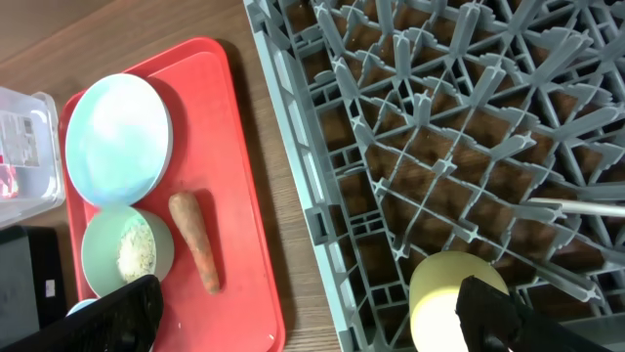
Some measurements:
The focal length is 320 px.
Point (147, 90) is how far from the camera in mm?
roughly 416 mm
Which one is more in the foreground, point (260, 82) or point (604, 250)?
point (604, 250)
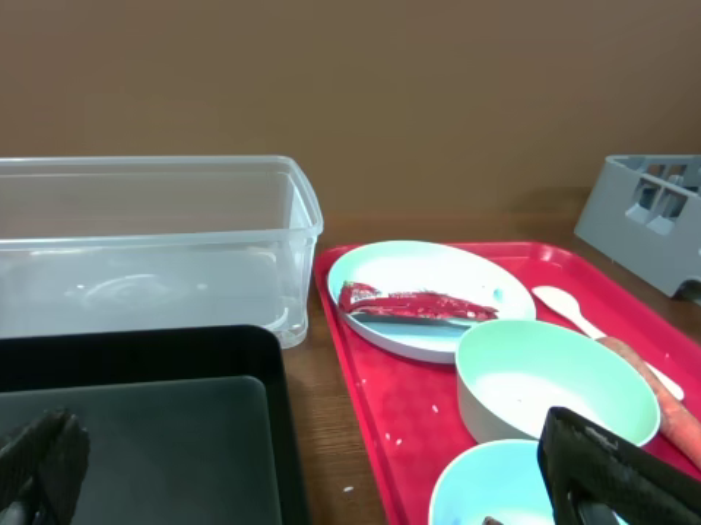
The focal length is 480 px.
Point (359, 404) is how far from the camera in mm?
roughly 324 mm
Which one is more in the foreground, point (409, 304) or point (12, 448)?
point (12, 448)
